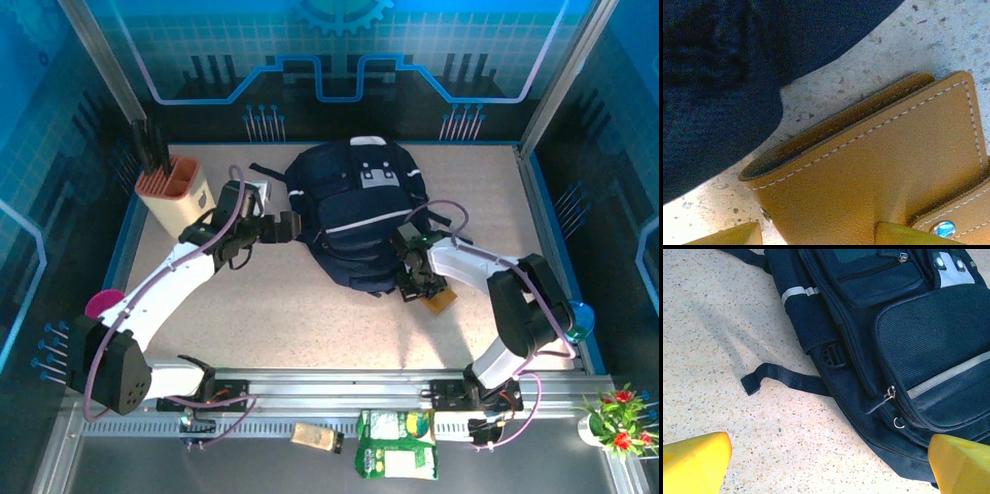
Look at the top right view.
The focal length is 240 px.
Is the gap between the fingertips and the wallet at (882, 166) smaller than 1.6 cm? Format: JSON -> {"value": false}
